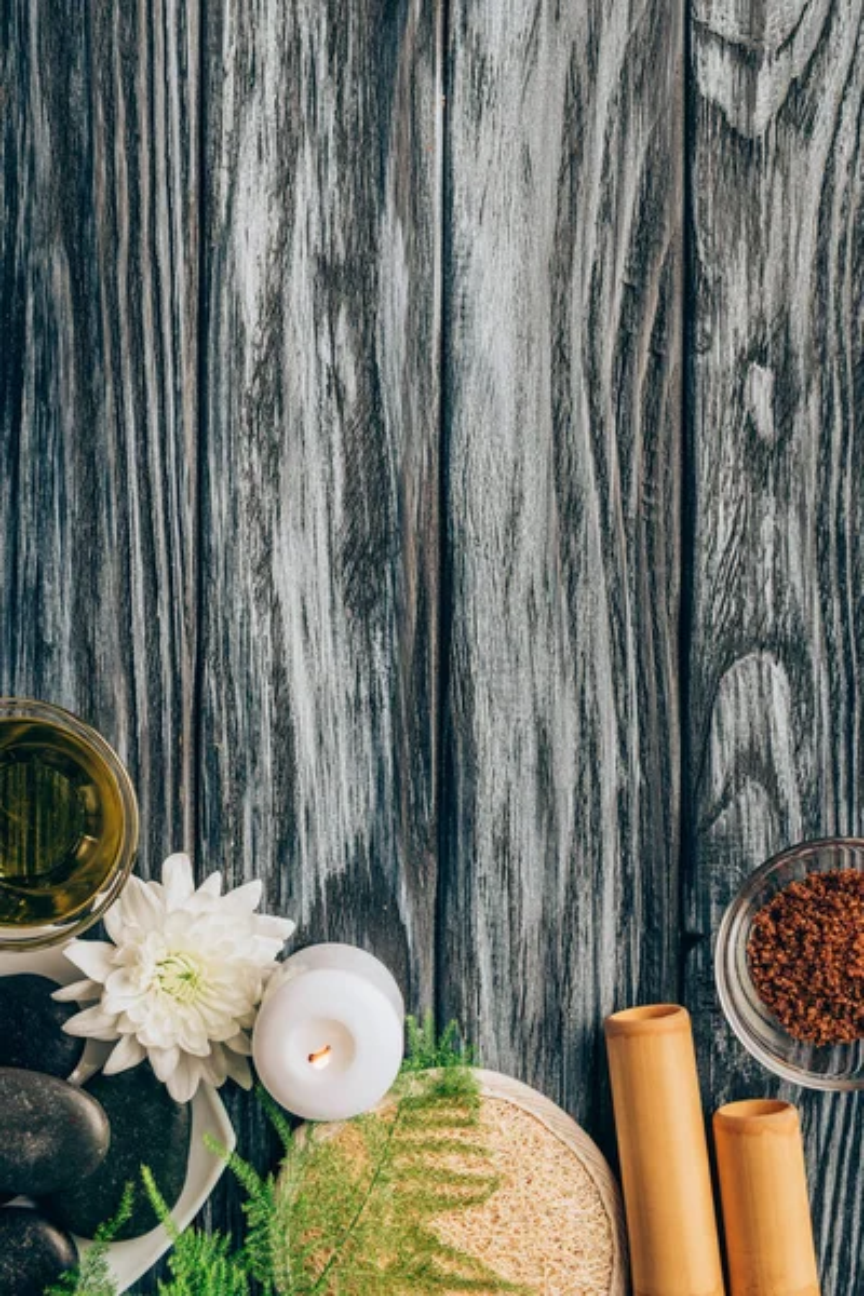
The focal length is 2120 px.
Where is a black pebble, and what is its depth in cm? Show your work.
Position in the image: (128, 1152)
Endpoints: (91, 1236), (160, 1083)
Span in pixels = sqrt((160 - 91)^2 + (1236 - 1083)^2) = 168 px
Physical span ≈ 5.7 cm
Depth = focal length * physical span / span in pixels = 2120 * 5.7 / 168 = 71.9 cm
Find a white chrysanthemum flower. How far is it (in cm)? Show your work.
Position in the image: (178, 977)
Endpoints: (135, 1065), (219, 875)
Span in pixels = sqrt((219 - 135)^2 + (1065 - 875)^2) = 208 px
Physical span ≈ 7.0 cm
Depth = focal length * physical span / span in pixels = 2120 * 7.0 / 208 = 71.3 cm
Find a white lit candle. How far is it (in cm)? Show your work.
Position in the image: (329, 1033)
Endpoints: (316, 1119), (344, 945)
Span in pixels = sqrt((344 - 316)^2 + (1119 - 945)^2) = 176 px
Physical span ≈ 5.9 cm
Depth = focal length * physical span / span in pixels = 2120 * 5.9 / 176 = 71.1 cm
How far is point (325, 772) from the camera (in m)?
0.752
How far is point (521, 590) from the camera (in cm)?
75.4
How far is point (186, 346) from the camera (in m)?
0.748
